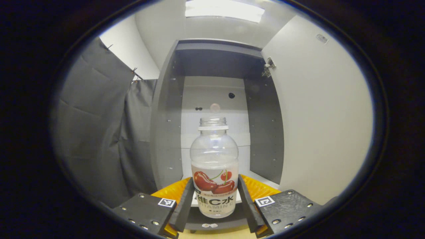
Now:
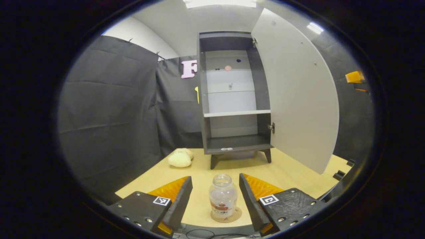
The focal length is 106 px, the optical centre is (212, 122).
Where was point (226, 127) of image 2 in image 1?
hidden
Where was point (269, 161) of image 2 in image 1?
hidden
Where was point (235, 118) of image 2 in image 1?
hidden
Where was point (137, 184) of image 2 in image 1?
out of view
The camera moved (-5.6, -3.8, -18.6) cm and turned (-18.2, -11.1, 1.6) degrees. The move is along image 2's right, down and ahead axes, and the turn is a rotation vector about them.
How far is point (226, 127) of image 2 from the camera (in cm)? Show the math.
Same point in image 1: hidden, so can't triangulate
Depth by eye ≈ 81.1 cm
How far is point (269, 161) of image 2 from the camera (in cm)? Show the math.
Same point in image 1: hidden, so can't triangulate
Depth by eye ≈ 56.0 cm
